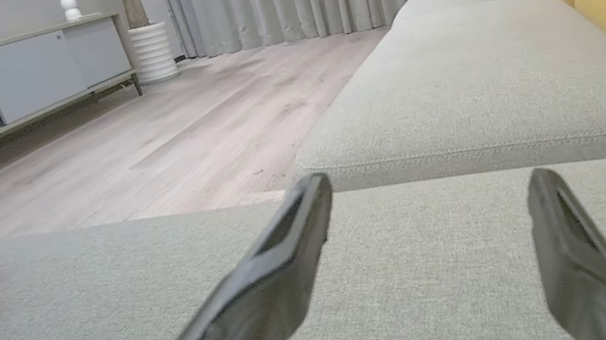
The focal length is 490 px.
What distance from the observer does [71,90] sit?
2736 mm

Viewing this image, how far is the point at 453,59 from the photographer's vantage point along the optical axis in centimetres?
83.7

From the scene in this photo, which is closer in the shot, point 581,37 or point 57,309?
point 57,309

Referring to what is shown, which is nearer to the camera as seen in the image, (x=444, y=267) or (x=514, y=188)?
(x=444, y=267)

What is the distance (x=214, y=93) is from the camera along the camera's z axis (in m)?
2.83

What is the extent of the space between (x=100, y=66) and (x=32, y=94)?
47.4cm

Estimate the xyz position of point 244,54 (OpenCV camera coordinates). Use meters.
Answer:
(-0.416, -0.854, 3.793)

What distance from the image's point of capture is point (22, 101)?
247.7 centimetres

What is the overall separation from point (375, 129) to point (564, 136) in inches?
9.75

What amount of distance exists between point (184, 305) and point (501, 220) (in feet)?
0.75

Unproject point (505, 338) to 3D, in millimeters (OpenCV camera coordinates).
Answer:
(104, 89, 244)

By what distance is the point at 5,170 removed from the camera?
2411 mm

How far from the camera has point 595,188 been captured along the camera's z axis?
0.35 meters

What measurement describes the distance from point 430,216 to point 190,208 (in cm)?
118.4

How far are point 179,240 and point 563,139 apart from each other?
16.85 inches

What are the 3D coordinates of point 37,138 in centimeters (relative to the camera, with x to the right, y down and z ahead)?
(-129.3, -16.6, 281.0)

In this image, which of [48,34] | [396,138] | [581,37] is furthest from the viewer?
[48,34]

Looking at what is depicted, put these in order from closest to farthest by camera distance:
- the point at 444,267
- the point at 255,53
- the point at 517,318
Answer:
1. the point at 517,318
2. the point at 444,267
3. the point at 255,53

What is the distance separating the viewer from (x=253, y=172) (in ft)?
5.34

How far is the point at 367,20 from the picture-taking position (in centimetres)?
364.7

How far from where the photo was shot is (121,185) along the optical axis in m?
1.82

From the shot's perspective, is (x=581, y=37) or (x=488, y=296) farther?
(x=581, y=37)

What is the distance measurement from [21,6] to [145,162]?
1557 mm
